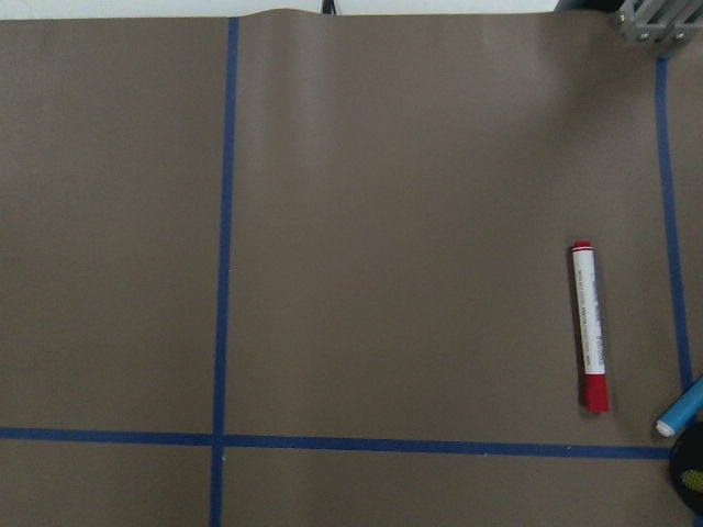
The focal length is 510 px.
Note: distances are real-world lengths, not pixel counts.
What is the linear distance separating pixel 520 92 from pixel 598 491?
35.6 cm

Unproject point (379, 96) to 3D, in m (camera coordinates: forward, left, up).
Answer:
(0.480, -0.026, 0.160)

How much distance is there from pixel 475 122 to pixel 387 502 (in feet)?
1.134

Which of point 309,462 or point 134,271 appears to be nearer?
point 309,462

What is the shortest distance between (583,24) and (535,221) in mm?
196

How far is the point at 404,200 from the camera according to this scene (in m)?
0.465

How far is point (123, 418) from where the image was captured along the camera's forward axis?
1.470 feet

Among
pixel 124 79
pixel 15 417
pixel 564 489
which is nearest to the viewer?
pixel 564 489

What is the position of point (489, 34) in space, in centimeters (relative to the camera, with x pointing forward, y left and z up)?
(48.4, -13.1, 22.0)

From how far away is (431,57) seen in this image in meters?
0.483

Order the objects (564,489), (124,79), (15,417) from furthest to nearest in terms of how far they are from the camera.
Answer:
(124,79) > (15,417) > (564,489)

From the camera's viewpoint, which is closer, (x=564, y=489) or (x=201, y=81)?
(x=564, y=489)

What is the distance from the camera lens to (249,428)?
44.2 cm

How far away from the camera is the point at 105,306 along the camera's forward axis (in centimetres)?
46.3

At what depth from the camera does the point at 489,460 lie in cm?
43.0

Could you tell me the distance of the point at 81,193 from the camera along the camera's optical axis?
0.480 meters

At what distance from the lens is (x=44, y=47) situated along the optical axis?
1.651 ft

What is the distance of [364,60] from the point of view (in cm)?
48.6

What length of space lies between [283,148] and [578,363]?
325mm

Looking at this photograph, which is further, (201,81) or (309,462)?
(201,81)

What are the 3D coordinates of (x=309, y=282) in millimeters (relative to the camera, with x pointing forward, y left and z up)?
(458, 38, -15)

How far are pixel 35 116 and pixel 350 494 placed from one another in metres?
0.460

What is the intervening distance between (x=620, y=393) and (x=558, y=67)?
0.299m
